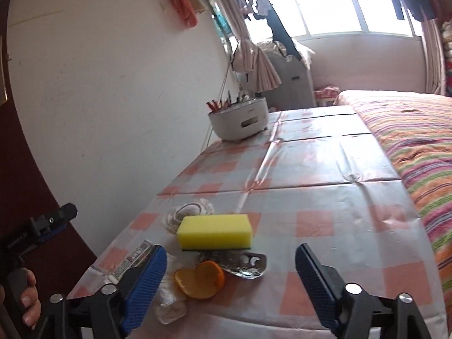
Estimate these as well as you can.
The yellow sponge at (216, 231) is how far from the camera?
Options: 42.2 centimetres | 24.0 centimetres
24.0 centimetres
How big is the yellow sponge at (216, 231) along its longest side?
Options: 9.2 centimetres | 14.4 centimetres
9.2 centimetres
